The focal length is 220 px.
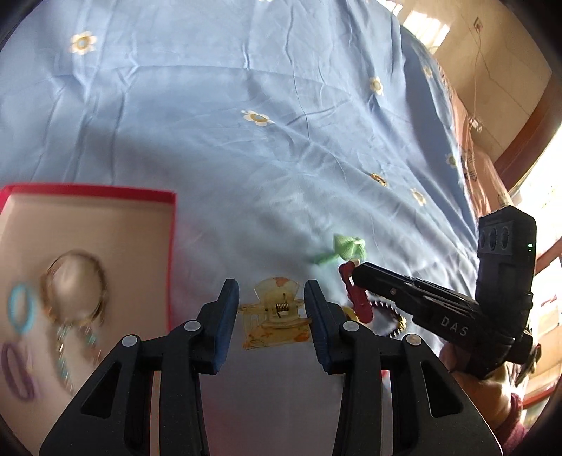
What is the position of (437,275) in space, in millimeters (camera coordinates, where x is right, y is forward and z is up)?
(247, 248, -67)

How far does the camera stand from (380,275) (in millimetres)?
153

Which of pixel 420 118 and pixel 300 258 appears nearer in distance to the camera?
pixel 300 258

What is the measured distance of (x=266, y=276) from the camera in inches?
6.95

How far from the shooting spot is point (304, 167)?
0.848ft

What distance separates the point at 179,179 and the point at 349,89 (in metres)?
0.40

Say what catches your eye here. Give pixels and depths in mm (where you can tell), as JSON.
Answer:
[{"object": "gold bangle", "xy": [75, 284]}, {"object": "red-rimmed box", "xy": [105, 193], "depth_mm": 141}, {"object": "purple ring", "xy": [15, 375]}, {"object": "blue ring", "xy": [20, 309]}]

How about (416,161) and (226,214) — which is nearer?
(226,214)

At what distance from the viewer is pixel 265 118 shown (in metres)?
0.29

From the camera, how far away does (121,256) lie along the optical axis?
0.14 meters

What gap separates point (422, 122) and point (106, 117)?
2.360ft

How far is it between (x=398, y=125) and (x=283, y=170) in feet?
1.38

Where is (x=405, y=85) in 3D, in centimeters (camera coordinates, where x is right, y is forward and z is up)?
(38.9, 42.9, 42.3)

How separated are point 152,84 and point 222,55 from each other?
124 millimetres

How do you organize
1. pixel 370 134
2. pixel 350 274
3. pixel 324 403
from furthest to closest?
pixel 370 134
pixel 350 274
pixel 324 403

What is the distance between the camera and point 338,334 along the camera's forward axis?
0.242 feet

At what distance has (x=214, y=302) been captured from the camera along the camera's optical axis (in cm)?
9.3

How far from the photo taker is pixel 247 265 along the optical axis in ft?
0.58
